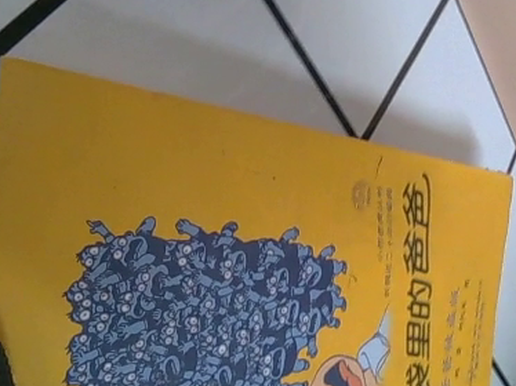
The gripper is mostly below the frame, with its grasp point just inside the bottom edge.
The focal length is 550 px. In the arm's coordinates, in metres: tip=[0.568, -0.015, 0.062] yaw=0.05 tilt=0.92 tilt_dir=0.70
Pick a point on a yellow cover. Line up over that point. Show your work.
Yellow cover: at (200, 276)
Where the gripper would land: (157, 335)
Offset right in the picture ≈ 0.011 m
Offset up in the picture ≈ 0.011 m
Picture right, in the arm's axes = (cos(yaw), sin(yaw)) = (cos(0.05), sin(0.05)) = (0.999, 0.050)
Picture up, in the arm's axes = (-sin(yaw), cos(yaw)) = (-0.050, 0.999)
Move = offset right * picture right + offset up * picture up = 0.011 * (0.999, 0.050) + 0.011 * (-0.050, 0.999) = (0.010, 0.012) m
Target = tip + move = (0.568, -0.015) + (0.010, 0.012) = (0.578, -0.003) m
Distance to move = sqrt(0.010^2 + 0.012^2) = 0.016 m
Lined up to begin with (within 0.02 m)? 0.016 < 0.02, so yes
